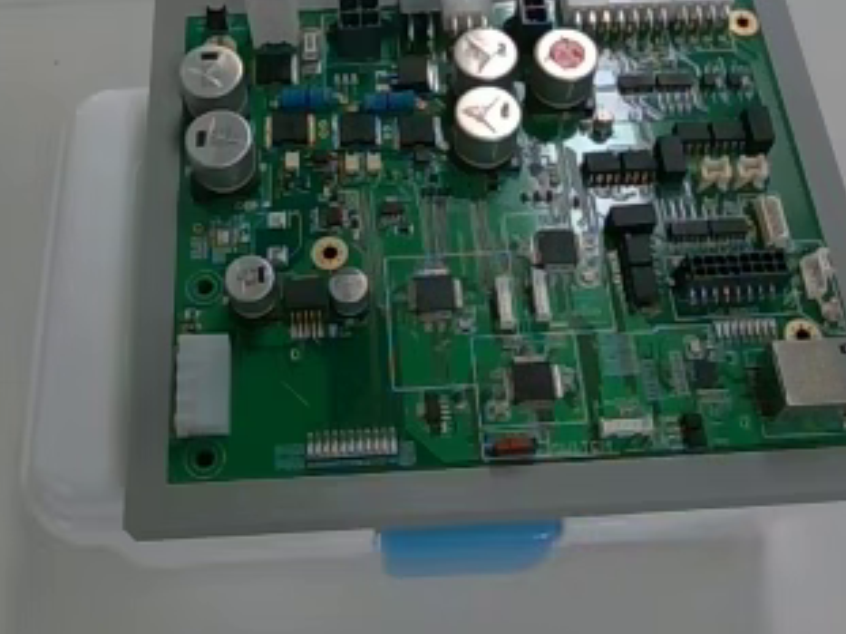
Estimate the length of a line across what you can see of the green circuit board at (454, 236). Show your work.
True size ≈ 16.8 cm
Endpoints: (179, 249), (817, 221)
Size in pixels = √((817 − 179)² + (249 − 221)²) = 639 px
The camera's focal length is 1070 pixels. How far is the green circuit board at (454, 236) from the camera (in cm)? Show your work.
Depth = focal length × true size ÷ size in pixels = 1070 × 16.8 ÷ 639 = 28.1 cm
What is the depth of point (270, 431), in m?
0.26
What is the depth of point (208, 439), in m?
0.26
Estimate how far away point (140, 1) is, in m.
0.51
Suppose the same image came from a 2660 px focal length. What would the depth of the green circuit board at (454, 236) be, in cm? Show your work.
Depth = focal length × true size ÷ size in pixels = 2660 × 16.8 ÷ 639 = 69.9 cm
